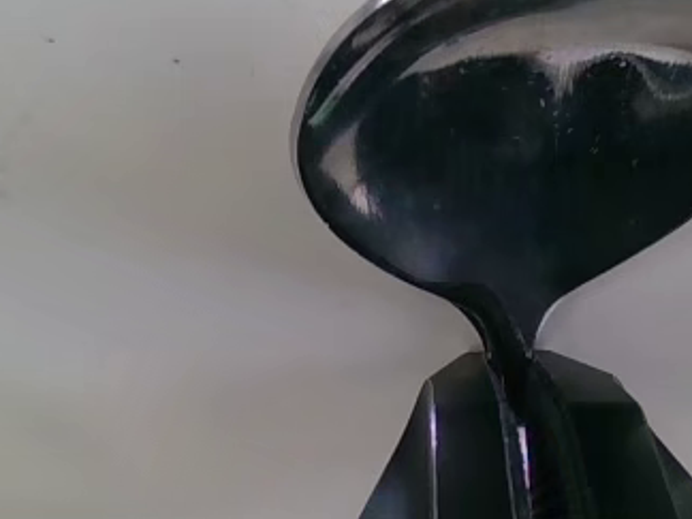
1. Given the point at (95, 278) and the point at (549, 86), return the one farther from the camera. Return JSON.
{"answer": "point at (95, 278)"}
2. From where this photo was taken, how far away is the metal spoon at (554, 101) (metres)? Return JSON.
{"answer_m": 0.084}
3. What depth does the camera see the point at (99, 289) at (metres)? Return JSON.
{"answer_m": 0.106}
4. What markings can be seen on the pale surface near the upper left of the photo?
There are a couple of tiny dark specks on it.
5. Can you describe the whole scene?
A black gripper reaches in from the bottom of the view and holds a spoon by its handle. The spoon's glossy bowl reflects light and dark shapes and runs past the edge of the frame. Behind it is a plain, pale grey surface with little else on it.
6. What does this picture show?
It shows a shiny, dark-looking metal spoon held by a black gripper over a pale surface.
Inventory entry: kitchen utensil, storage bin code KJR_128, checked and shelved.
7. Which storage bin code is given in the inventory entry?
The storage bin code is KJR_128.
